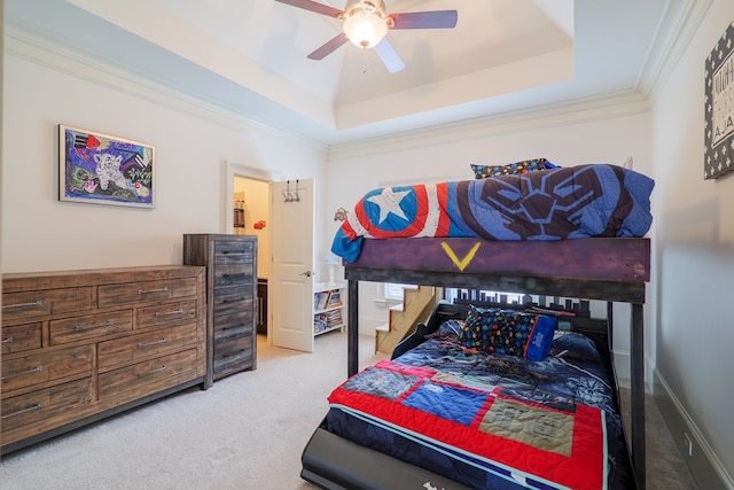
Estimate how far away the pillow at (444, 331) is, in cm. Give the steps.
Edges: (425, 335), (461, 336)
Physical size ≈ 30.9 cm
Size in the image = √((461 - 425)² + (336 - 335)²) = 36 px
Focal length ≈ 350 px
Distance = focal length × physical size / size in the image = 350 × 30.9 / 36 = 300.4 cm
